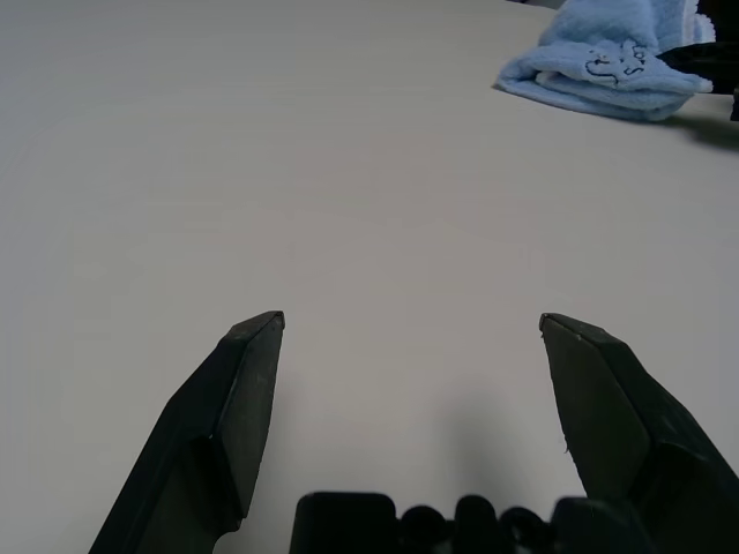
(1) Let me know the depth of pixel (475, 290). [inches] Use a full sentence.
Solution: From the viewpoint of this photo, pixel (475, 290) is 8.9 inches away.
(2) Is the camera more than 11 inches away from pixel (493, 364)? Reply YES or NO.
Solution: NO.
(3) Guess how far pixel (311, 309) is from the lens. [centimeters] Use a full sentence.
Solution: The camera is separated from pixel (311, 309) by 21.0 centimeters.
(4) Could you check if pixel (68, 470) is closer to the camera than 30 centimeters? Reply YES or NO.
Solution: YES.
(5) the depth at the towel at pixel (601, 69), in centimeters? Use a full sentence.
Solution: The camera sees the towel at pixel (601, 69) at a depth of 38.2 centimeters.
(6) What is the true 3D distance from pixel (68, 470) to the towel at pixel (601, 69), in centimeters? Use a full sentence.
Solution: A straight line from pixel (68, 470) to the towel at pixel (601, 69) would be 44.8 centimeters long.
